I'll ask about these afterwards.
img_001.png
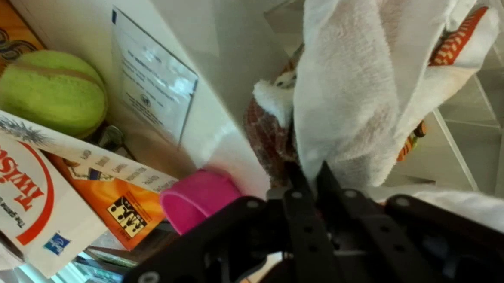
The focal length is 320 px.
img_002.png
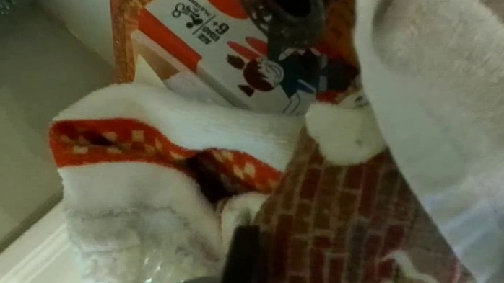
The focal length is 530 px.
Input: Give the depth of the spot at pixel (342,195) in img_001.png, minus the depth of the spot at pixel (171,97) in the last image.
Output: -11.0 centimeters
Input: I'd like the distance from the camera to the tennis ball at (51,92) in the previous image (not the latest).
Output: 19.1 centimeters
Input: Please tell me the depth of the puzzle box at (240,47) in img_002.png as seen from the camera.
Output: 24.1 centimeters
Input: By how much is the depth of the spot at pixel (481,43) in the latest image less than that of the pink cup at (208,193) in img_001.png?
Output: 4.0 centimeters
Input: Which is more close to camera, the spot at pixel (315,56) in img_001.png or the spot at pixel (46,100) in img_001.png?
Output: the spot at pixel (315,56) in img_001.png
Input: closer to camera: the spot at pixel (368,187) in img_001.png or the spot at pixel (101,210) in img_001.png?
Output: the spot at pixel (368,187) in img_001.png
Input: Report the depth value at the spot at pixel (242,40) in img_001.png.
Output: 18.6 centimeters
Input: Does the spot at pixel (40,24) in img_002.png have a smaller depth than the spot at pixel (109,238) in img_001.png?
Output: no
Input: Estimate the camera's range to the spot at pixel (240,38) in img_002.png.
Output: 24.3 centimeters
